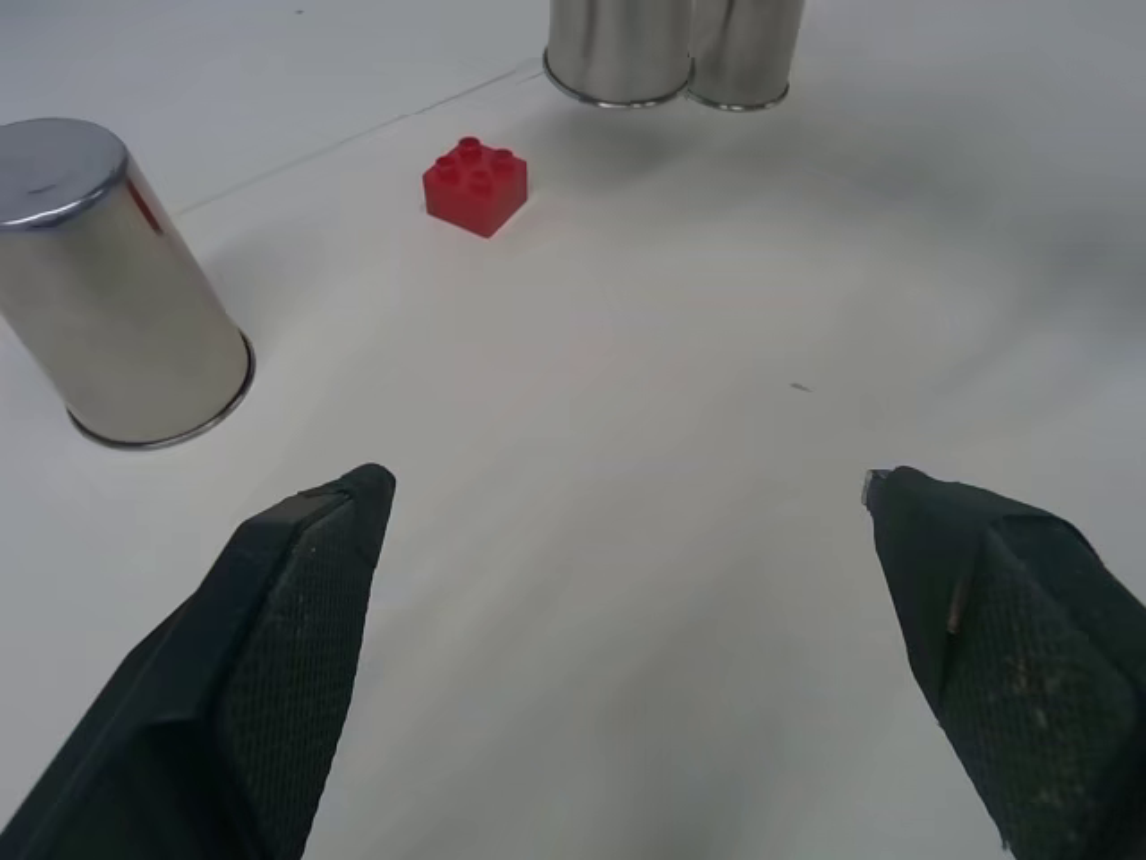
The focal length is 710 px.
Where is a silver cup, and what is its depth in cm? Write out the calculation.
Pixel: (110, 303)
Endpoints: (14, 333), (175, 232)
Span in pixels = √((175 - 14)² + (333 - 232)²) = 190 px
Physical span ≈ 5.4 cm
Depth = focal length · physical span / span in pixels = 710 · 5.4 / 190 = 20.2 cm
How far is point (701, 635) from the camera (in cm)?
18.4
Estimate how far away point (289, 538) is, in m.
0.073
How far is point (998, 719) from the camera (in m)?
0.070
